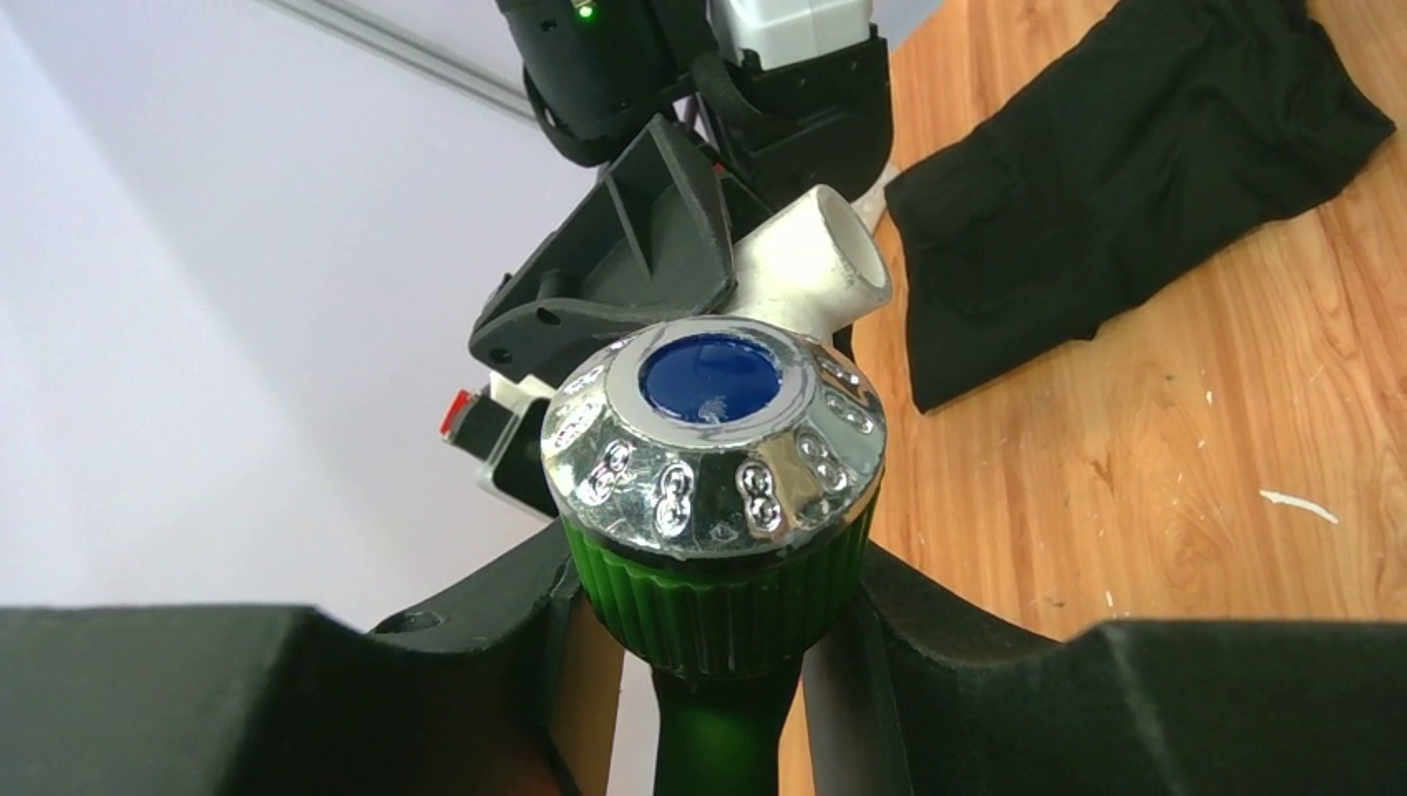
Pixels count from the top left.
**Question:** What 3D move in camera directions (left/right, up/down, forward/back) takes the white fitting seen at column 808, row 264 to the position of the round ribbed knob seen at column 715, row 422?
**Answer:** Left 21 mm; down 33 mm; back 86 mm.

**Question:** Is the round ribbed knob slimmer than 20 mm?
**Answer:** Nope.

